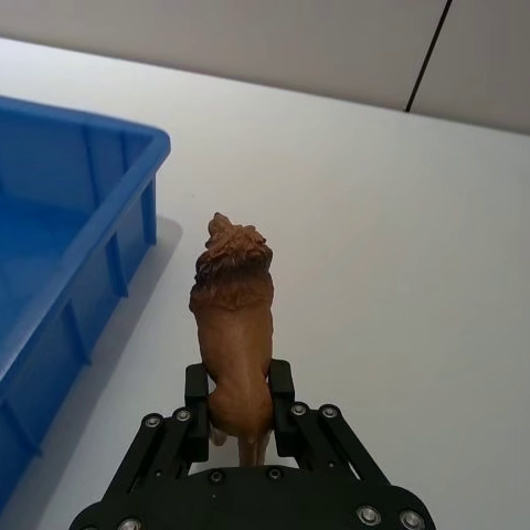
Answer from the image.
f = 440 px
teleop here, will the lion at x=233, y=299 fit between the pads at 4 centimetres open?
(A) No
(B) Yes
(B)
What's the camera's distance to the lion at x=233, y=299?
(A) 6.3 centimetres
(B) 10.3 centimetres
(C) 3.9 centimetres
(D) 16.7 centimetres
(D)
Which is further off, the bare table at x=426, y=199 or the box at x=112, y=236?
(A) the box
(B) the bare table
(B)
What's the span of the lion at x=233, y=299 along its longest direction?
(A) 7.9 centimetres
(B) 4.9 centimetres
(A)
